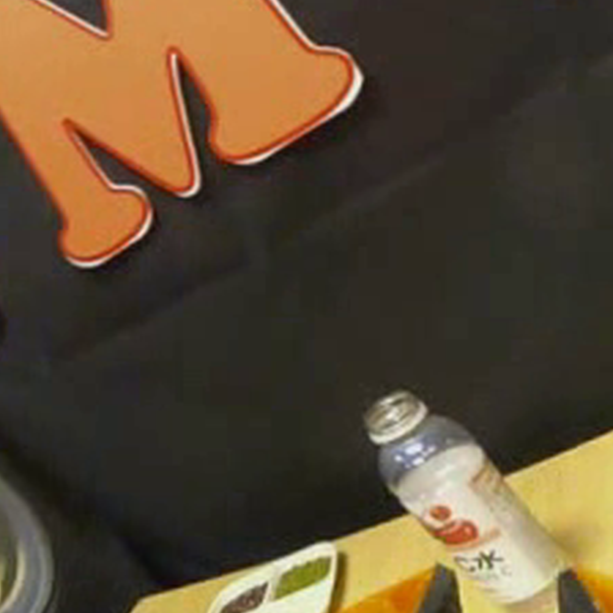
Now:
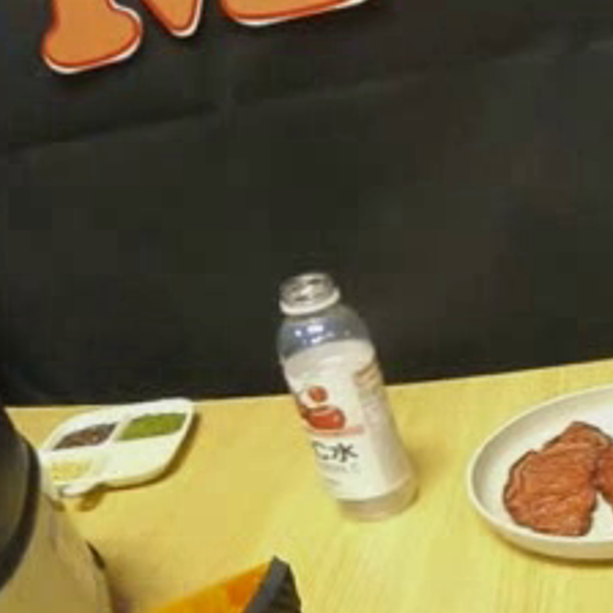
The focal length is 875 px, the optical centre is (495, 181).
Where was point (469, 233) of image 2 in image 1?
[551, 294]
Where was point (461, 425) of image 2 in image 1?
[601, 493]
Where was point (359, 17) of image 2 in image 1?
[355, 119]
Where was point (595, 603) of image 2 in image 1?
out of view
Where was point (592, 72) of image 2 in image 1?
[608, 94]
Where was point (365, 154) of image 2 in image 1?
[416, 247]
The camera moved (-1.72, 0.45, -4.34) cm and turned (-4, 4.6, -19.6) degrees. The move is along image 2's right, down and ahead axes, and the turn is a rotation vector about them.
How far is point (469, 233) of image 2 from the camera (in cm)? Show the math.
In image 1: (551, 294)
Lens distortion: too large to triangulate
Depth by eye ≈ 78.6 cm
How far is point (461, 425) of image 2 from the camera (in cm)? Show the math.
In image 1: (601, 493)
Lens distortion: too large to triangulate
Depth by eye ≈ 68.2 cm
